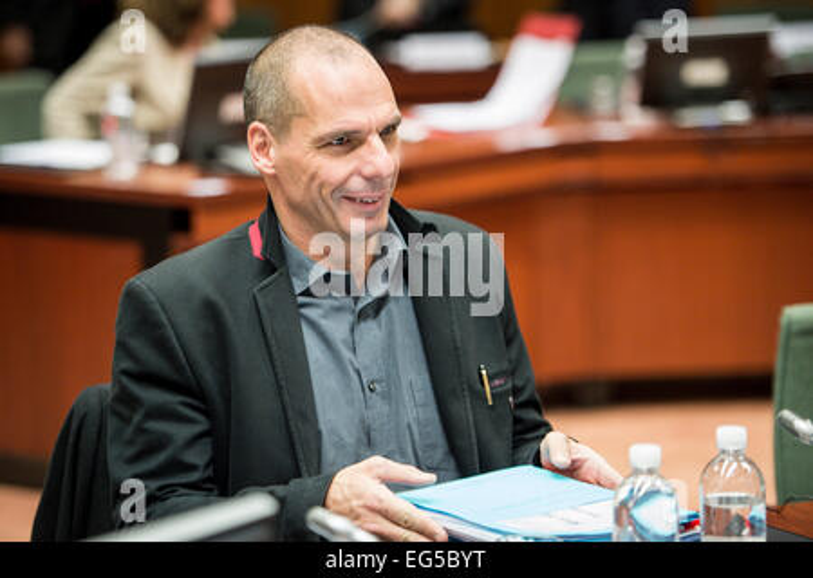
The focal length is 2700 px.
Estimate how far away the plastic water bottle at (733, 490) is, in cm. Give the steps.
Edges: (733, 425), (732, 540)
Real span parallel to the image plane: about 14.1 cm
Span in pixels = sqrt((733 - 732)^2 + (540 - 425)^2) = 115 px
Depth = focal length * real span / span in pixels = 2700 * 14.1 / 115 = 331.0 cm
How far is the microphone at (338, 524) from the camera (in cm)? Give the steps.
Edges: (312, 508), (378, 541)
Real span parallel to the image plane: about 7.9 cm
Span in pixels = sqrt((378 - 312)^2 + (541 - 508)^2) = 74 px
Depth = focal length * real span / span in pixels = 2700 * 7.9 / 74 = 288.2 cm
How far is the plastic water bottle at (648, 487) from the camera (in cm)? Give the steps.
Edges: (647, 443), (647, 541)
Real span parallel to the image plane: about 11.4 cm
Span in pixels = 541 - 443 = 98 px
Depth = focal length * real span / span in pixels = 2700 * 11.4 / 98 = 314.1 cm
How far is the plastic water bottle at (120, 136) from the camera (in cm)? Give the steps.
Edges: (115, 81), (130, 179)
Real span parallel to the image plane: about 30.5 cm
Span in pixels = sqrt((130 - 115)^2 + (179 - 81)^2) = 99 px
Depth = focal length * real span / span in pixels = 2700 * 30.5 / 99 = 831.8 cm
